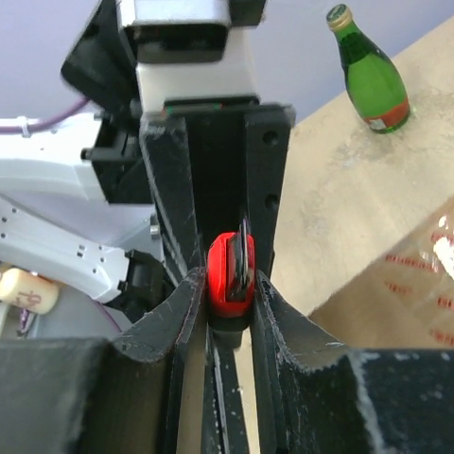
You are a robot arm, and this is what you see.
Would lining up on the taped box near (449, 288) mean heading right? (yes/no)

yes

Camera distance of the taped box near (449, 288), in centimeters? Reply in plain English.

The estimated depth of the taped box near (449, 288) from the camera is 21.0 cm.

